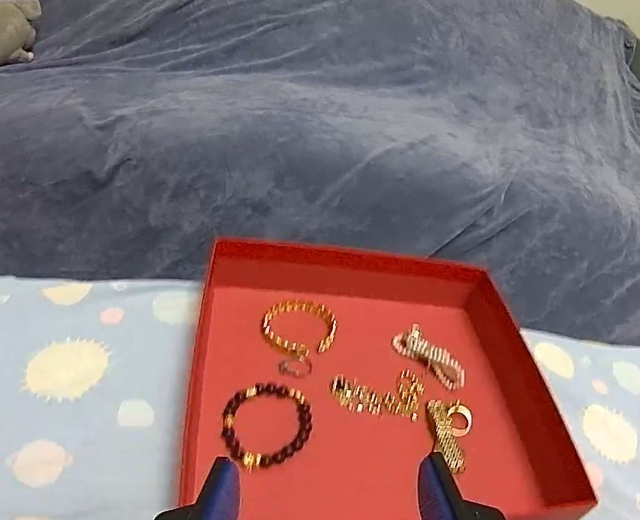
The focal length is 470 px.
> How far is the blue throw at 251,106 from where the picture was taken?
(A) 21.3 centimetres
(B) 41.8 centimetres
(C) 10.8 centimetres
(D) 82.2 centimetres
(D) 82.2 centimetres
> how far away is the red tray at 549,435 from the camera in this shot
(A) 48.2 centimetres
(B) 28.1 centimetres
(B) 28.1 centimetres
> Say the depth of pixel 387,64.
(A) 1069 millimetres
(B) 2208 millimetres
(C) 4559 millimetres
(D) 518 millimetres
(A) 1069 millimetres
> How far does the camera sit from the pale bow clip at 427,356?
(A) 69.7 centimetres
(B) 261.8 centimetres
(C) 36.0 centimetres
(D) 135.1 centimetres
(C) 36.0 centimetres
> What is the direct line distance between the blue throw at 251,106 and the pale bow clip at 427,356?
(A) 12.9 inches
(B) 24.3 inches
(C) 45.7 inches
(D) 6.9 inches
(B) 24.3 inches
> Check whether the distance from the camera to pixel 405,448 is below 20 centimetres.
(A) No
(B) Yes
(A) No
